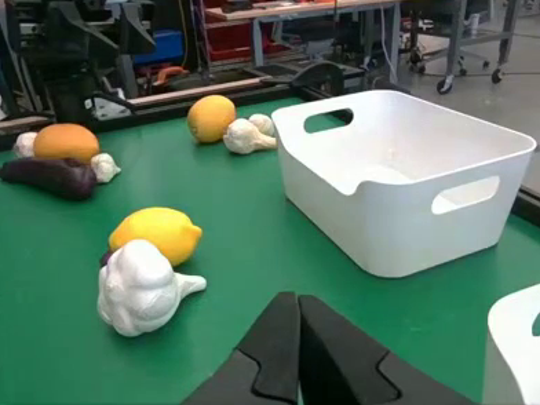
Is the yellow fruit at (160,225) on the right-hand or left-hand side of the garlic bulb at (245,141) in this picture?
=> left
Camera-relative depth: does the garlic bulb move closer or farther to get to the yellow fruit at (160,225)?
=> closer
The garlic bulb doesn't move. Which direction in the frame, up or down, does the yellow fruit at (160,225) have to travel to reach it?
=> up
